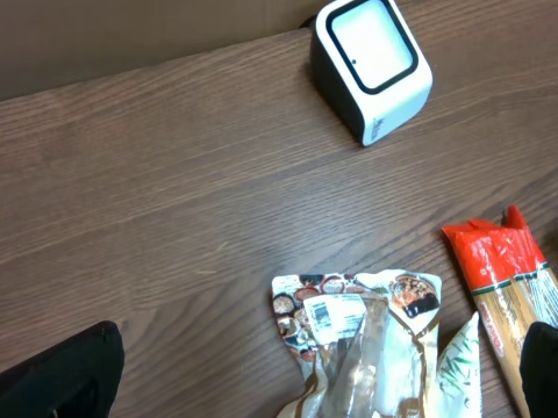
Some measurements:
you need to point at the white barcode scanner - up or down in your camera picture?
up
Does the snack bag seen at x=357, y=321 appear on the right-hand side relative to the gripper? Write 1 for yes and 0 for no.
1
Along the line the hand is pointing, how far ahead of the fingertips does the snack bag seen at x=357, y=321 lie?
171 mm
L/R offset to the white barcode scanner from the tips?
right: 48 mm
